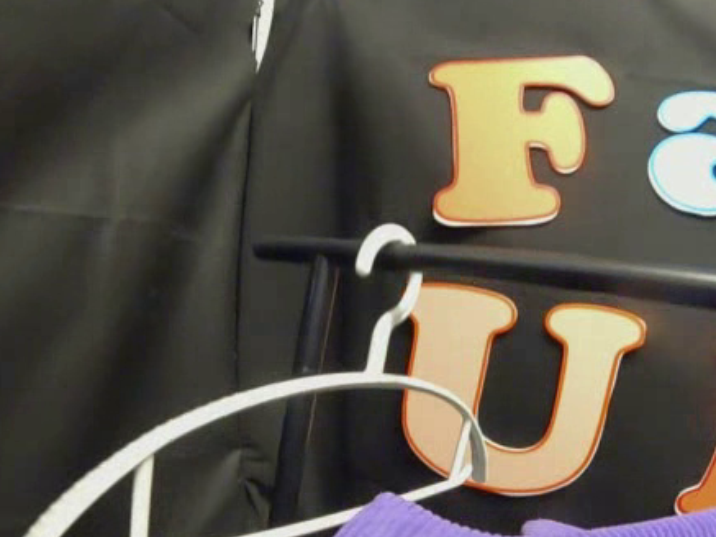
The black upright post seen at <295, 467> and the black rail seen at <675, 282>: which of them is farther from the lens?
black upright post
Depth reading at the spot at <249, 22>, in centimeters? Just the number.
93.8
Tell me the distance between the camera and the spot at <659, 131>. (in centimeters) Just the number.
63.8
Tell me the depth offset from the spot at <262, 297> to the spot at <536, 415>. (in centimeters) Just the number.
-21.1
